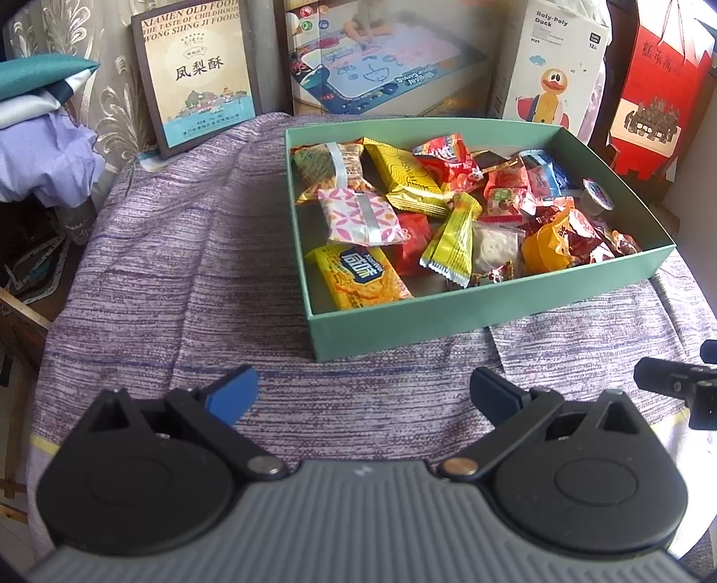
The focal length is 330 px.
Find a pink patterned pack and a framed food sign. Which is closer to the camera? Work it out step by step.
Pink patterned pack: at (360, 215), depth: about 26.2 cm
Framed food sign: at (196, 72), depth: about 34.8 cm
Compare the depths: 26.2 < 34.8
Answer: pink patterned pack
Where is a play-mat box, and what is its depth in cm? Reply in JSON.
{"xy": [381, 62], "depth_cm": 39.8}
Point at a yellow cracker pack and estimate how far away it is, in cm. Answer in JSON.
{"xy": [358, 278], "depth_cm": 23.9}
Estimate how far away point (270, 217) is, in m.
0.31
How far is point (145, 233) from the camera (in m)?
0.29
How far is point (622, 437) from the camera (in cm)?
5.5
